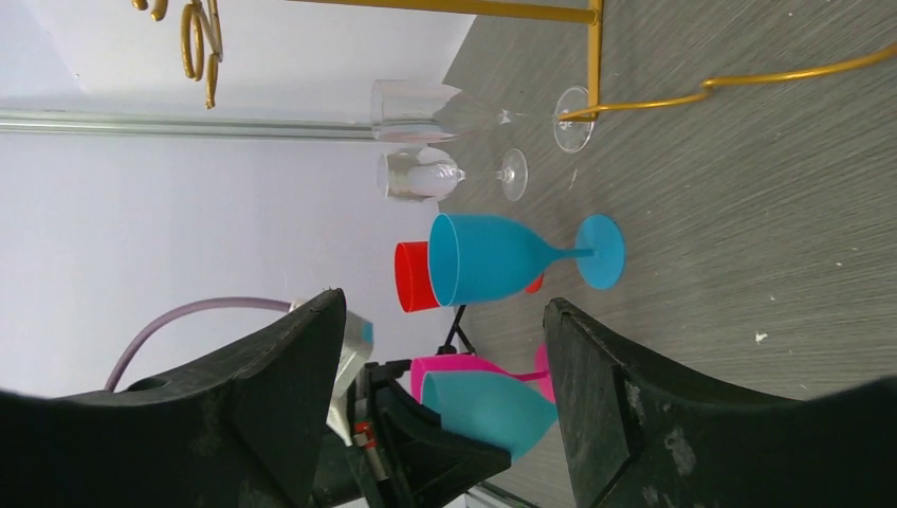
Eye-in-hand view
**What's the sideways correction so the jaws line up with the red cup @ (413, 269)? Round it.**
Left by 4cm

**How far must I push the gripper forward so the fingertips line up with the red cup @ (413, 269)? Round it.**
~22cm

